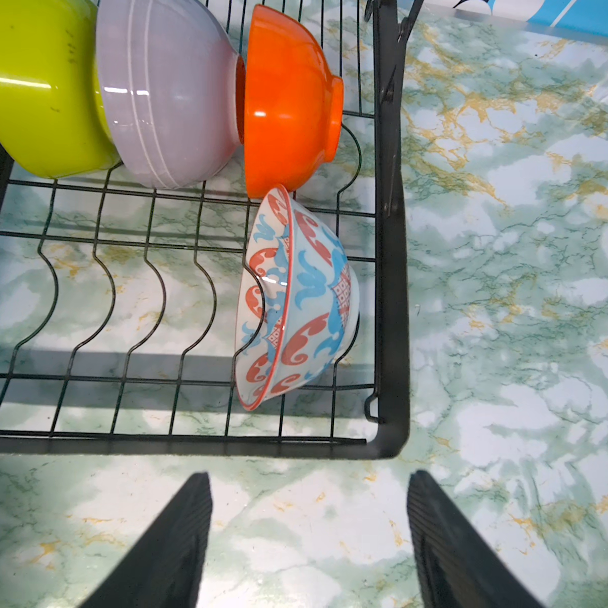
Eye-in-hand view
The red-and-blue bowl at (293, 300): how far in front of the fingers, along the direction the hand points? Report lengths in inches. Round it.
About 3 in.
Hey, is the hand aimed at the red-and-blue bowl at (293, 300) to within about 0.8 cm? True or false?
False.
